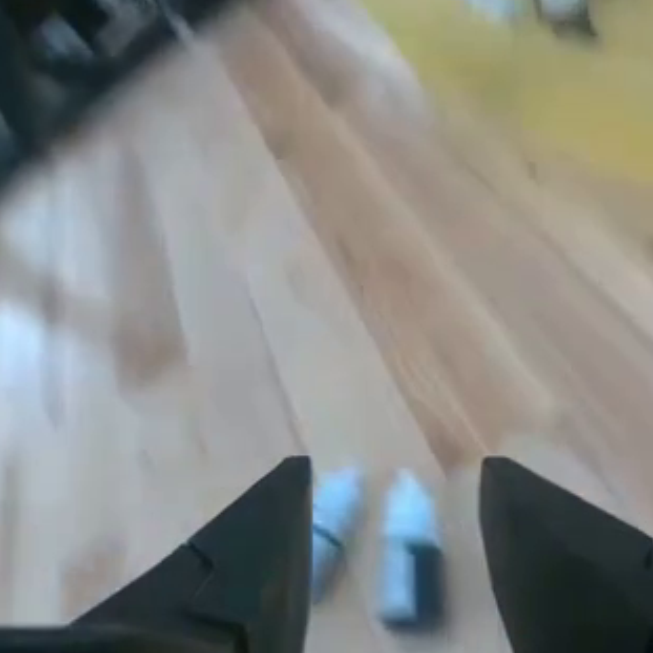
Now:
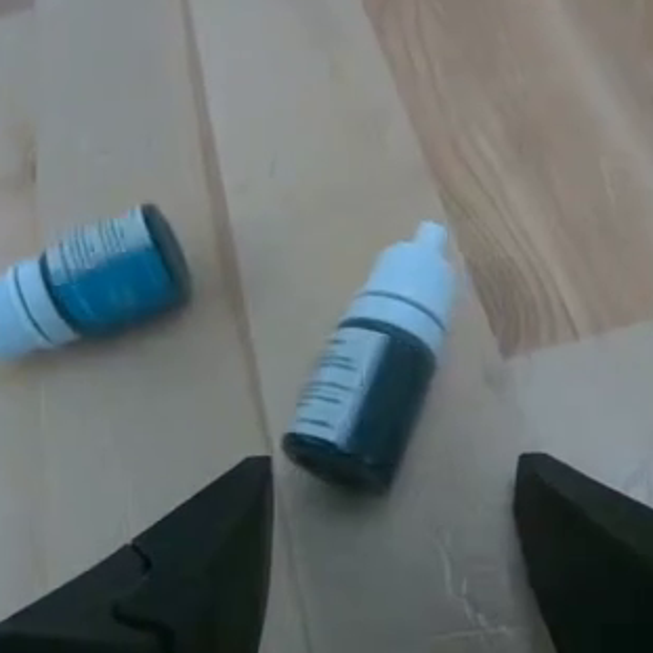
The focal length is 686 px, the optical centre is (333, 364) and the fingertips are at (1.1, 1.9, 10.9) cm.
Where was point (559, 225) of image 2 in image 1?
[462, 392]
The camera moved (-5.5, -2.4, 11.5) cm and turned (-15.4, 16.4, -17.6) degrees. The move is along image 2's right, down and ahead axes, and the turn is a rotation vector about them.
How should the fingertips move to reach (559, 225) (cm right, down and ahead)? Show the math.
In image 1: (462, 392)
Lens distortion: small
Without the rotation = (462, 392) rotated by (15.4, -16.4, 17.6) degrees = (281, 215)
Disparity in x = 281 - 559 = -278 px
Pixels from centre = 281 - 333 = -52 px
Depth = (focal length * move right - pixels from centre * move ahead) / disparity = (686 * (-5.5) - (-52) * 11.5) / (-278) = (-3773 - (-598)) / (-278) = -3175 / (-278) = 11.4 cm
Right of the camera = (x - centre x) * depth / focal length = (559 - 333) * 11.4 / 686 = 3.8 cm
Down from the camera = (y - centre y) * depth / focal length = (225 - 364) * 11.4 / 686 = -2.3 cm
Offset = (right, down, depth) - fingertips = (3.8, -2.3, 11.4) - (1.1, 1.9, 10.9) = (2.7, -4.2, 0.5) cm
Between the fingers? no
